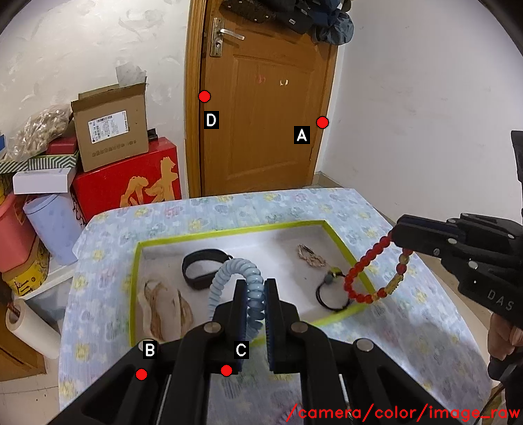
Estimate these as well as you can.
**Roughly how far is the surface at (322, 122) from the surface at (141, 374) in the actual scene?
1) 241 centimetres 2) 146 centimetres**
2

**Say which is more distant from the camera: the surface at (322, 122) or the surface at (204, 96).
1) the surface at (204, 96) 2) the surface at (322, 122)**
2

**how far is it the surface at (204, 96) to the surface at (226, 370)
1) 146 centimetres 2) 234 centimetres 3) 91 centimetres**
3

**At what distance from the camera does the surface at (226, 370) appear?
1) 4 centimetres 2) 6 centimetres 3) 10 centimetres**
2

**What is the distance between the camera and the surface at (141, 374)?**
5 centimetres.

